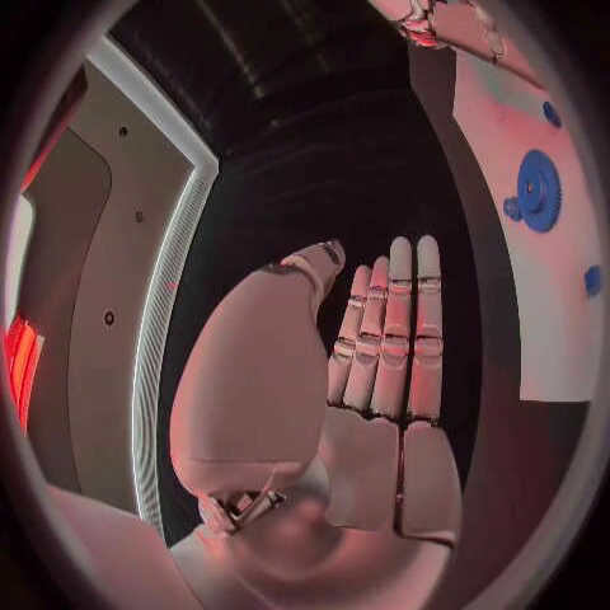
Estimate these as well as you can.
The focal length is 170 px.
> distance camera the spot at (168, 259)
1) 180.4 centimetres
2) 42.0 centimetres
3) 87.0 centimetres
3) 87.0 centimetres
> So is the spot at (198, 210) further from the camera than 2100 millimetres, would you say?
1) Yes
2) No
2) No
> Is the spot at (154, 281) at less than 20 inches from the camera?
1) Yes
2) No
2) No
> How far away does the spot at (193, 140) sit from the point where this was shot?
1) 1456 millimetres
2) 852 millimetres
2) 852 millimetres
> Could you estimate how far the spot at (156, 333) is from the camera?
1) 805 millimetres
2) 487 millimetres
1) 805 millimetres
